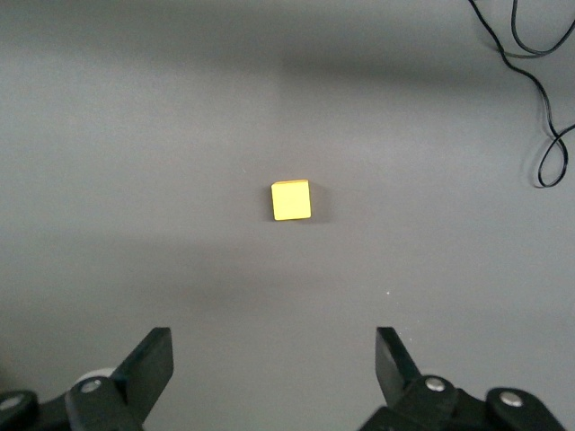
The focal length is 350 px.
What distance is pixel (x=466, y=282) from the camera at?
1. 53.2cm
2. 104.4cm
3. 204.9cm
1
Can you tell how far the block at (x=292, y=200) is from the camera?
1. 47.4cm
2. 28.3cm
1
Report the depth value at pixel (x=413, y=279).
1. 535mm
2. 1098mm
1
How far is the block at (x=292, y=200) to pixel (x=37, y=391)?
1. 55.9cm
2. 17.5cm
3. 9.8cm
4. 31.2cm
1
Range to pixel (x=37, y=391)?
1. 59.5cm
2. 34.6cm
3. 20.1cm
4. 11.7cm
1
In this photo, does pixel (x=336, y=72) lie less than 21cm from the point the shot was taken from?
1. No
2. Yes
1
